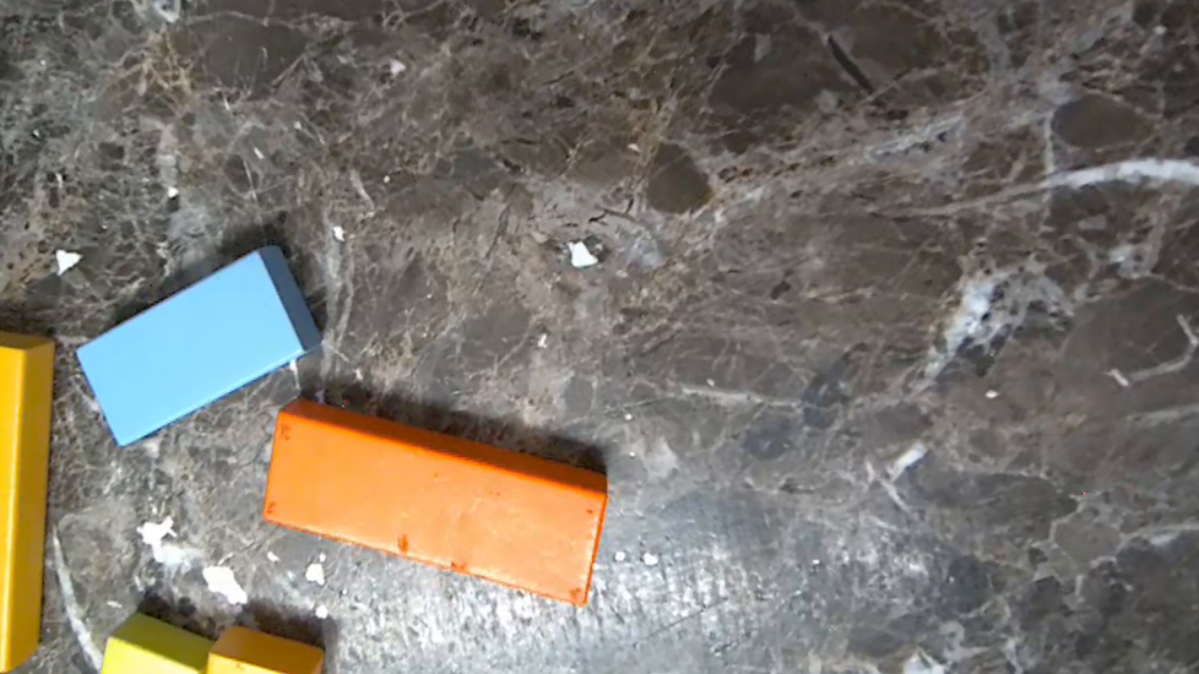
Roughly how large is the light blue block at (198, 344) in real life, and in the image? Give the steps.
Physical size ≈ 6.3 cm
Edge pixels: (95, 397), (301, 292)
Apparent size = √((301 - 95)² + (397 - 292)²) = 231 px
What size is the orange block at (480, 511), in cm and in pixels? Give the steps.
Physical size ≈ 8.7 cm
Edge pixels: (271, 459), (599, 541)
Apparent size = √((599 - 271)² + (541 - 459)²) = 338 px
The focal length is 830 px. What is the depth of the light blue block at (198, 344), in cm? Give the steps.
Distance = focal length · physical size / apparent size = 830 · 6.3 / 231 = 22.6 cm
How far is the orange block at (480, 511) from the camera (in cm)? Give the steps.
Distance = focal length · physical size / apparent size = 830 · 8.7 / 338 = 21.4 cm
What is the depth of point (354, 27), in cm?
21.8
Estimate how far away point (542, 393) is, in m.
0.220
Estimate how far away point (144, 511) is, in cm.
24.1
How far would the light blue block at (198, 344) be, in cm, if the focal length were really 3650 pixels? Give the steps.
Distance = focal length · physical size / apparent size = 3650 · 6.3 / 231 = 99.5 cm
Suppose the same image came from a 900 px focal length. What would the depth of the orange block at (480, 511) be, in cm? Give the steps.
Distance = focal length · physical size / apparent size = 900 · 8.7 / 338 = 23.2 cm
